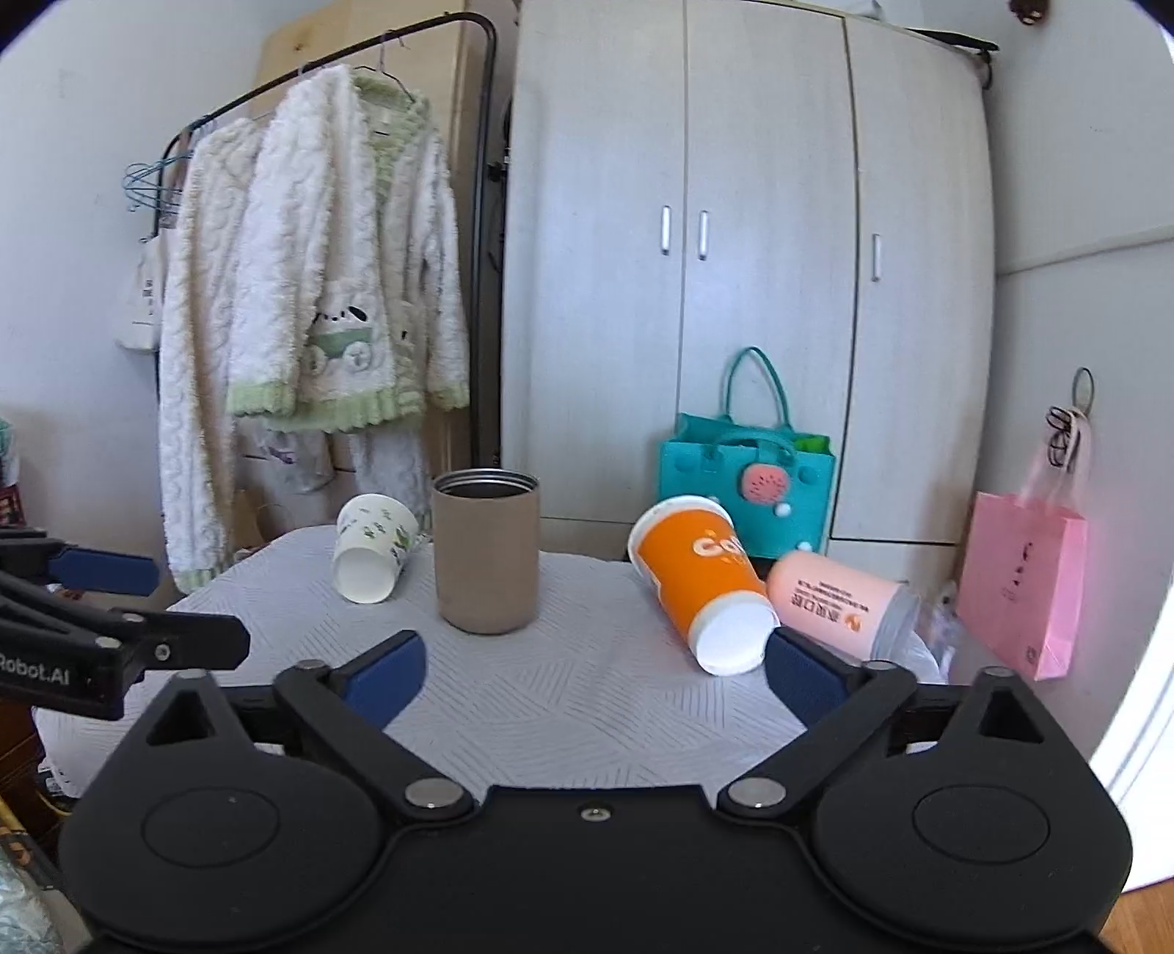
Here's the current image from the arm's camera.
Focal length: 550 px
The actual length of the tan metal tumbler is close to 4.8 inches.
A gripper closing on the tan metal tumbler needs an opening of about 2.9 inches.
Going straight from the orange cup @ (687, 548) to the teal felt bag @ (772, 478) covers 20.6 inches.
In camera coordinates, the orange cup has a depth of 15.2 inches.
